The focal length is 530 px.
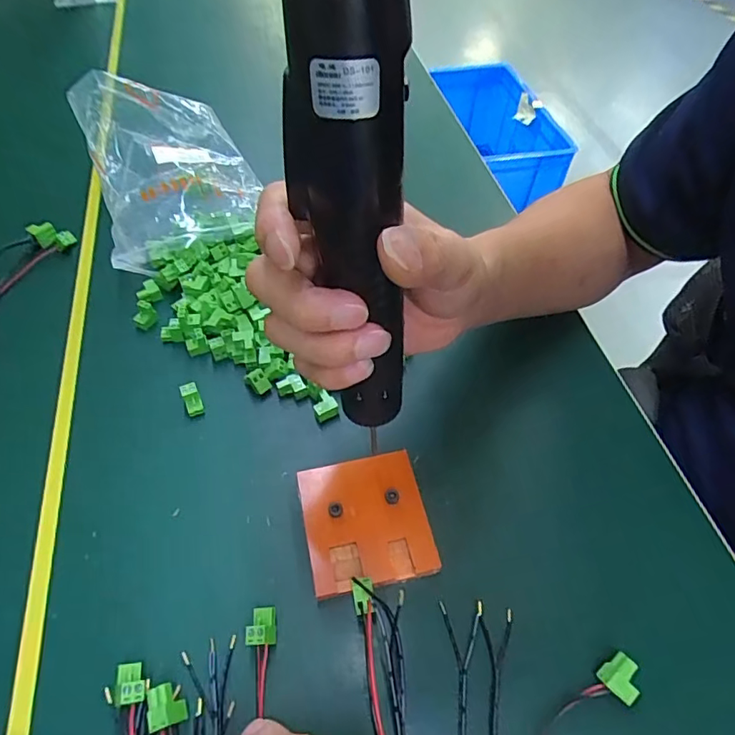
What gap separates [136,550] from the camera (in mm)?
316

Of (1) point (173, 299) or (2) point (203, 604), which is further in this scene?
(1) point (173, 299)

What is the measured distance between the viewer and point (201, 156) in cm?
48.8

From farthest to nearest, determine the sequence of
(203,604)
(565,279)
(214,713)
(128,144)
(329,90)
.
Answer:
(128,144) > (565,279) > (203,604) > (214,713) > (329,90)

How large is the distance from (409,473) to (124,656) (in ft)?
0.61

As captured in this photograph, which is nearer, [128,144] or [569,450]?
[569,450]

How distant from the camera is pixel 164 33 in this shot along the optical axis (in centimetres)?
89.6

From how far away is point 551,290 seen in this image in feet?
1.22

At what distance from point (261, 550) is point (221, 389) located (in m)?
0.12

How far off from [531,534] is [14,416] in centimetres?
37.2

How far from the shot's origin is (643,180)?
14.40 inches

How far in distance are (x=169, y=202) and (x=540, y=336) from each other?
0.33m

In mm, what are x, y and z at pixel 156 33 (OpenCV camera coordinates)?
(-359, -567, 895)

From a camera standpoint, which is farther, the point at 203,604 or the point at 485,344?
the point at 485,344

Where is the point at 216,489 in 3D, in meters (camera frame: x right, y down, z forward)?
(-0.096, 0.078, 0.338)

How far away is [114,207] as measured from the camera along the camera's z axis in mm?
498

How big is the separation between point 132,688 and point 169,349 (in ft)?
0.76

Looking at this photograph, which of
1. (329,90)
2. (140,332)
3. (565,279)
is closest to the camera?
(329,90)

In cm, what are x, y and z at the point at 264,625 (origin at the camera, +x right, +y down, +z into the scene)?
(-5.4, 13.5, 27.6)

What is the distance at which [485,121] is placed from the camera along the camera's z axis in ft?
4.30

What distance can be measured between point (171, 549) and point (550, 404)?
0.891ft

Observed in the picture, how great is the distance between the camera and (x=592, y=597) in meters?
0.29

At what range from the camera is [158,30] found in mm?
887
